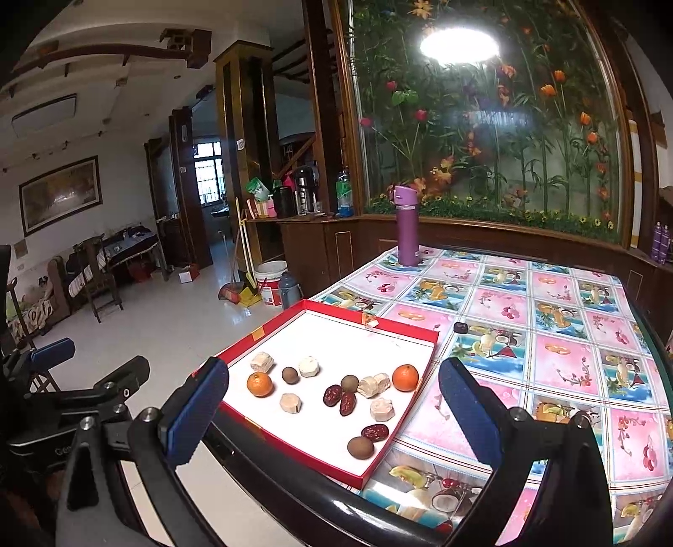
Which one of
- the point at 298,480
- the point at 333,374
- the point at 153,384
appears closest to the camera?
the point at 298,480

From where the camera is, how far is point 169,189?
11.927 feet

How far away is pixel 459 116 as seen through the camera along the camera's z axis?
3.616 feet

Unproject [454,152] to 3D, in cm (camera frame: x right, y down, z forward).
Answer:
(68.4, -75.0, 122.2)

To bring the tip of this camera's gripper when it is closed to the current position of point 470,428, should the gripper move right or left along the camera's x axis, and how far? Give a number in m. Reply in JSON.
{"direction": "right", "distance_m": 0.049}

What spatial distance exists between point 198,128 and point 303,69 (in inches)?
94.18

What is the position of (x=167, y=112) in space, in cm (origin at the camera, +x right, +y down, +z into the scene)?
(-249.3, -258.3, 264.8)

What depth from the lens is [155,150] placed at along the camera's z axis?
340.0 cm

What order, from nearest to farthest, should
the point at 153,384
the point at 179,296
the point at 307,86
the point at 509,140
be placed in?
1. the point at 509,140
2. the point at 153,384
3. the point at 179,296
4. the point at 307,86

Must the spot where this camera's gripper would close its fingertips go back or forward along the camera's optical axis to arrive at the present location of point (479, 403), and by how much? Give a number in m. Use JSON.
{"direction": "back", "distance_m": 0.057}

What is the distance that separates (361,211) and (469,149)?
2.668 feet

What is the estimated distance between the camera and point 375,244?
1.668 meters

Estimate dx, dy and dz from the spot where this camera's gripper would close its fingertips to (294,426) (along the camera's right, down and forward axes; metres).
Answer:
(-0.045, 0.123, 0.129)

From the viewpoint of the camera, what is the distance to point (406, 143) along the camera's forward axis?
1367 mm

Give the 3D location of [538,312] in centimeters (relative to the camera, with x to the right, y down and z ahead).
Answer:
(42.1, 5.7, 40.8)

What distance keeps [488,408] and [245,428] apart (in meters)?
0.273

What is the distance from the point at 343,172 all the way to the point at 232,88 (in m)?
1.411

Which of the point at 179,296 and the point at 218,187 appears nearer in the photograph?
the point at 179,296

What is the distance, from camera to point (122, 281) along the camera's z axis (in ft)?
10.033

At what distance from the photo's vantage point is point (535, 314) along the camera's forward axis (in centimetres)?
40.4

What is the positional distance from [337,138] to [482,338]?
173.7cm

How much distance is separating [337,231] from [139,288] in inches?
124.05

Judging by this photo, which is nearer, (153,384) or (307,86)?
(153,384)

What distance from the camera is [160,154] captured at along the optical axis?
339.9 cm

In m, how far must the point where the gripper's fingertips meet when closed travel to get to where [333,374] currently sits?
0.227

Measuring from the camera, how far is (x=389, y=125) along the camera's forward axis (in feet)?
4.490

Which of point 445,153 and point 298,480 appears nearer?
point 298,480
